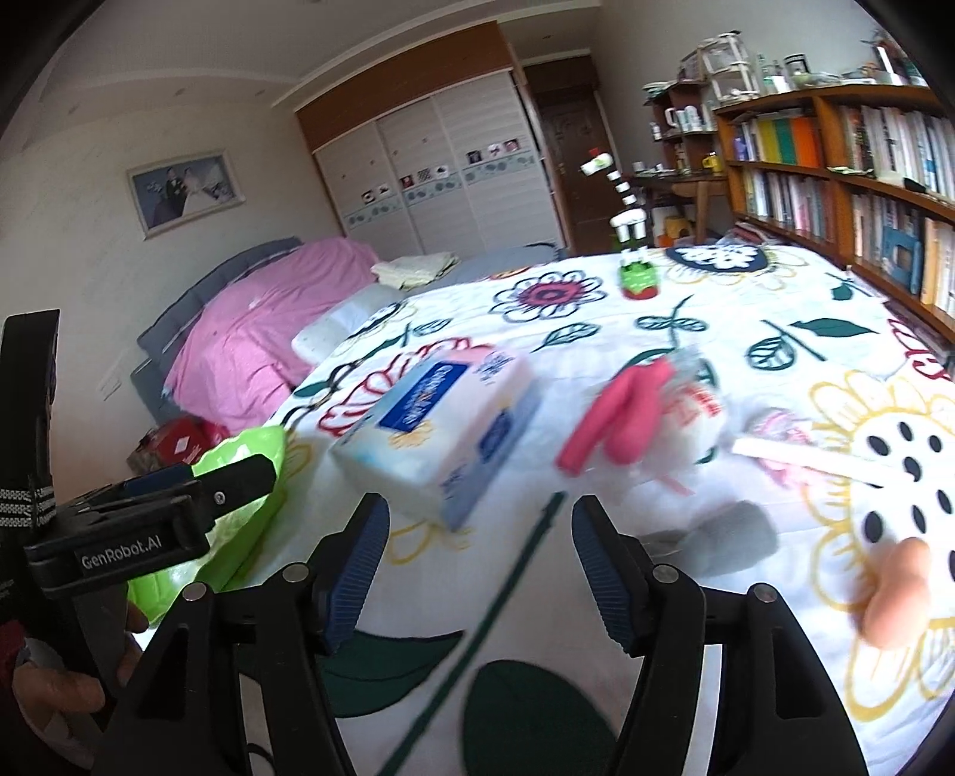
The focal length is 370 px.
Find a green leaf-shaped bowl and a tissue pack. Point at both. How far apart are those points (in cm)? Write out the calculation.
Green leaf-shaped bowl: pixel (237, 532), depth ≈ 20.3 cm
Tissue pack: pixel (433, 443), depth ≈ 20.0 cm
Gap across the image ≈ 15.7 cm
Depth gap = 20.3 − 20.0 = 0.3 cm
Distance = √(gap across the image² + depth gap²) = √(15.7² + 0.3²) = 15.7 cm
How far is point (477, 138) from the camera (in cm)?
287.7
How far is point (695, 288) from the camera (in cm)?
34.9
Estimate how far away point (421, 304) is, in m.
0.586
